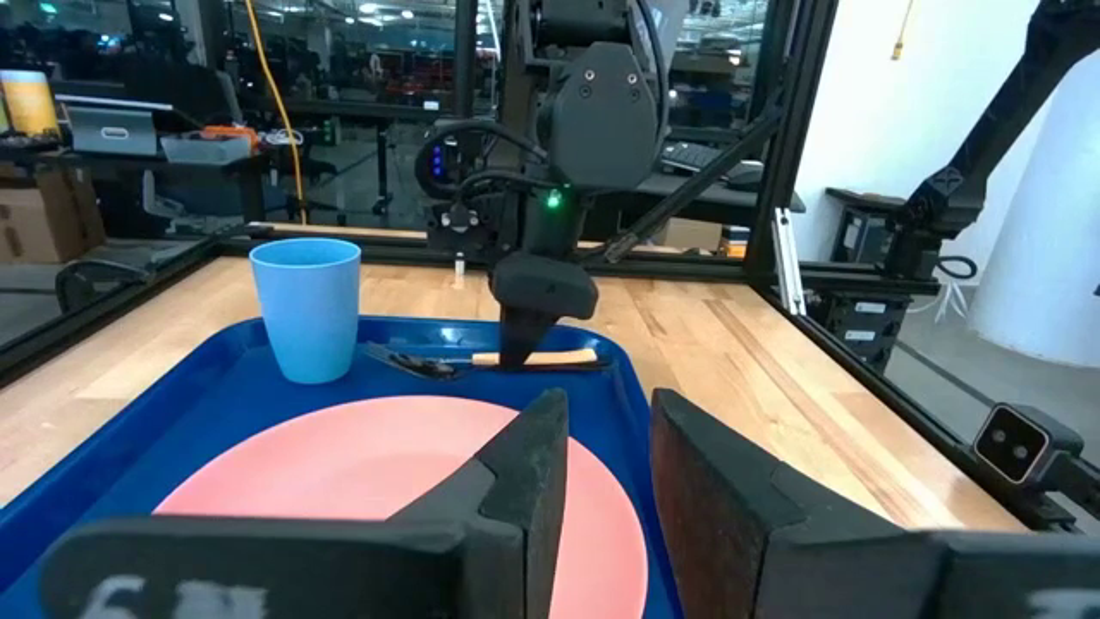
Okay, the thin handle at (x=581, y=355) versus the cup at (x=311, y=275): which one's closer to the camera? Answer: The cup.
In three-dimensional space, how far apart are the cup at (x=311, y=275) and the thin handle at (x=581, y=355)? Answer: 236 millimeters.
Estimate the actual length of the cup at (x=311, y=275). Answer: 117 millimeters.
